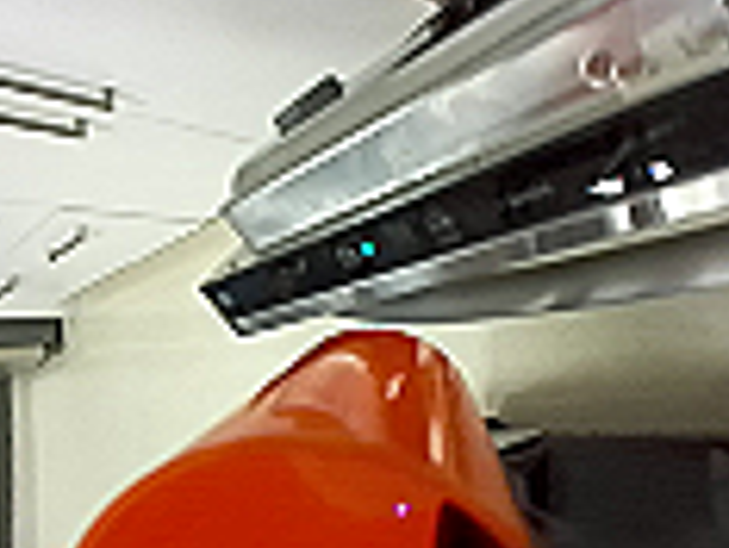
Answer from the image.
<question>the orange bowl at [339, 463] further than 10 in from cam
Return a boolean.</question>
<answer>false</answer>
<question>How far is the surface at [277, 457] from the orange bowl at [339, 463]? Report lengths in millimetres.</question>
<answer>Somewhere around 13 mm.</answer>
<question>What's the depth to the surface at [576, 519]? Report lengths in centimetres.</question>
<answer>62.9 cm or so.</answer>
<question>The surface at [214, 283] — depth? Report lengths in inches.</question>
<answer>17.6 in from the camera.</answer>
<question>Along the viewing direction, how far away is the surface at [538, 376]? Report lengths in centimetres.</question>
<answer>Depth: 90.2 cm.</answer>
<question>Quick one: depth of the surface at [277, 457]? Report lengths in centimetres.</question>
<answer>The surface at [277, 457] sits about 11.6 cm away.</answer>
